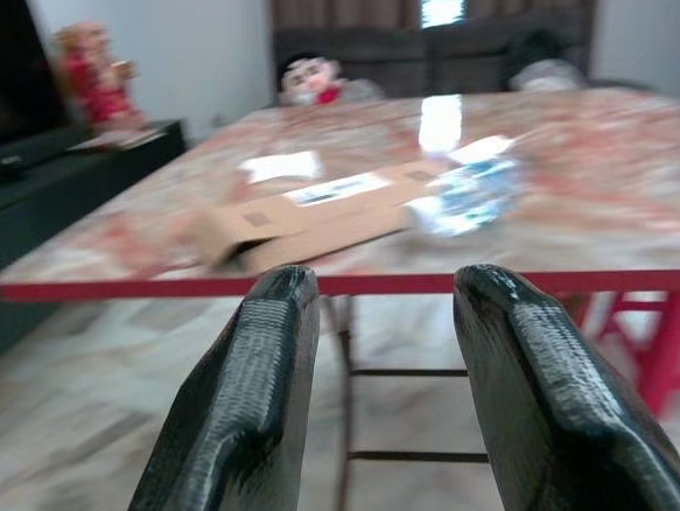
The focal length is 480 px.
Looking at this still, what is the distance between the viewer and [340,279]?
0.38 metres

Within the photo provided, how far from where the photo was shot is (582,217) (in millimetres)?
431

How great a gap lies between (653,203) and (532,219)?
0.12m

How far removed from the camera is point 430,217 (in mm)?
385

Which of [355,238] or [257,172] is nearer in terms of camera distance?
[355,238]

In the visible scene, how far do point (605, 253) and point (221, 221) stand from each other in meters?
0.34

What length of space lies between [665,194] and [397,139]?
1.354ft

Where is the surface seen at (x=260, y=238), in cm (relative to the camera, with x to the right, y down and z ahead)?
(-6.9, -1.5, 41.2)

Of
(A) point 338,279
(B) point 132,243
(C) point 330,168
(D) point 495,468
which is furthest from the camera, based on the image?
(C) point 330,168

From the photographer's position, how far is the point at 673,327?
92.3 centimetres

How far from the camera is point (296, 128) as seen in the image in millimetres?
913

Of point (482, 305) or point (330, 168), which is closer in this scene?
point (482, 305)

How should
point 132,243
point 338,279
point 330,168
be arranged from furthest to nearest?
point 330,168, point 132,243, point 338,279

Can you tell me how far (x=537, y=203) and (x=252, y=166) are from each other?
1.294ft

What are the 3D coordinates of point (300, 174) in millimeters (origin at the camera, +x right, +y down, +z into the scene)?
(-52, -106, 616)

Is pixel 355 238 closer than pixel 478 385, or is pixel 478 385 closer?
pixel 478 385

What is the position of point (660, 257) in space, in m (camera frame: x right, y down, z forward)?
(0.247, 0.001, 0.357)

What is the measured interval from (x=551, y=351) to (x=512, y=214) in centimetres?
41.3

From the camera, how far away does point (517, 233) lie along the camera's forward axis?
1.352ft

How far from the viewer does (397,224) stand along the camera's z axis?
0.43 meters

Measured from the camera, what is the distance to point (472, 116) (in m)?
0.88

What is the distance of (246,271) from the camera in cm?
39.7

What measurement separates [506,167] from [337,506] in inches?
27.60
